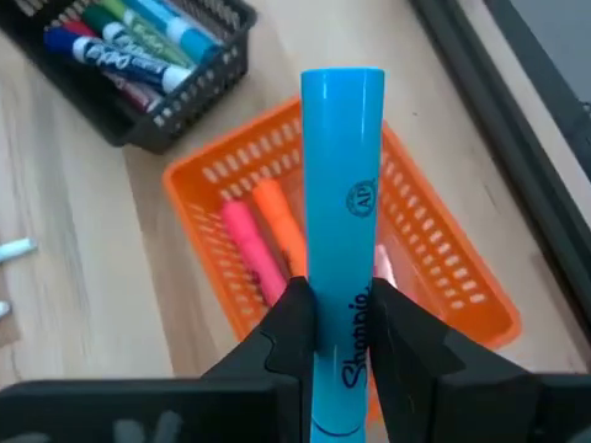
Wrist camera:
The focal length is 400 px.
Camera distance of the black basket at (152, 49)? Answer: Around 27.1 centimeters
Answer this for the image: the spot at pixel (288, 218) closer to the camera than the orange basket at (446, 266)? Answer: No
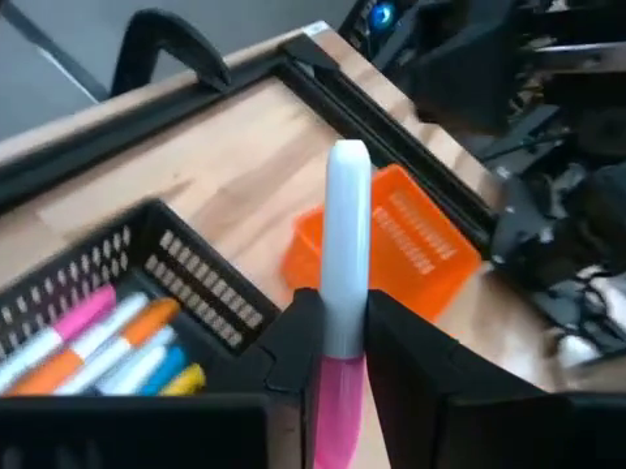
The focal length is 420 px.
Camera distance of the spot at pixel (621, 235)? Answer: Around 38.2 centimeters
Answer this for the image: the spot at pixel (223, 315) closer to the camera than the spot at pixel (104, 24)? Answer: Yes
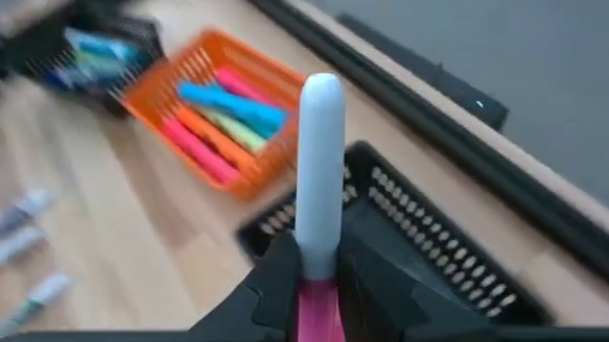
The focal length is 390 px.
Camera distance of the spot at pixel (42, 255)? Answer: Around 33.9 centimeters
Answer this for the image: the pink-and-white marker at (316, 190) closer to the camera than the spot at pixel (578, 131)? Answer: Yes
